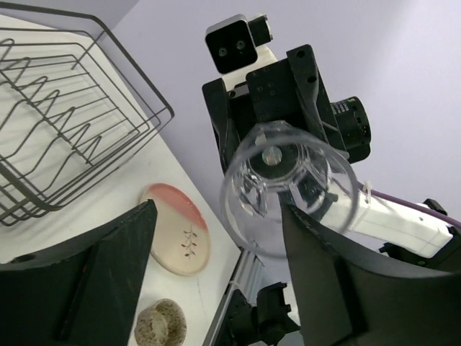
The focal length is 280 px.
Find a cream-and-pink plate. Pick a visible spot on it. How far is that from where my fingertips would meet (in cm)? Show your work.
Where the fingertips would meet: pixel (218, 208), depth ≈ 14.9 cm
Cream-and-pink plate: pixel (181, 245), depth ≈ 58.5 cm
Forward = object depth − fingertip depth = 58.5 − 14.9 = 43.6 cm
Right of the fingertips ≈ -9.3 cm
Down from the fingertips ≈ 12.9 cm
Straight-line distance = √(forward² + right² + down²) = √(43.6² + (-9.3)² + 12.9²) = 46.4 cm
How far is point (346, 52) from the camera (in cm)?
64.8
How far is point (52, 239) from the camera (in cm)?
37.7
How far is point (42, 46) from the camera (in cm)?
55.5
